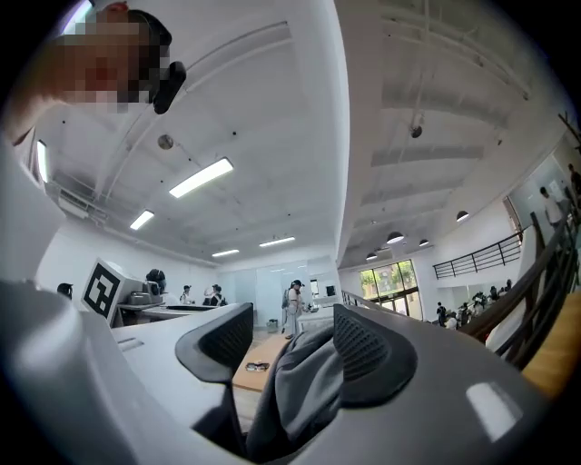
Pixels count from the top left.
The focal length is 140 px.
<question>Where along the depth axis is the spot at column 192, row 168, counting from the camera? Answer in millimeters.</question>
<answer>2300 millimeters</answer>
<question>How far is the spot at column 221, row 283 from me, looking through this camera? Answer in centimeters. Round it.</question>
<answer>564 centimeters</answer>
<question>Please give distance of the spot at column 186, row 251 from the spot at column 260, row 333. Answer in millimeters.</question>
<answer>4239 millimeters</answer>
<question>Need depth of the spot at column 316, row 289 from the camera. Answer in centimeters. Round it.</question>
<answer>500 centimeters</answer>
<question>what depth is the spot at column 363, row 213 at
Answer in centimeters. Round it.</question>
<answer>447 centimeters</answer>
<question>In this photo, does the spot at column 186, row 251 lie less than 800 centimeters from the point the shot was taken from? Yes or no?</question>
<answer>yes</answer>
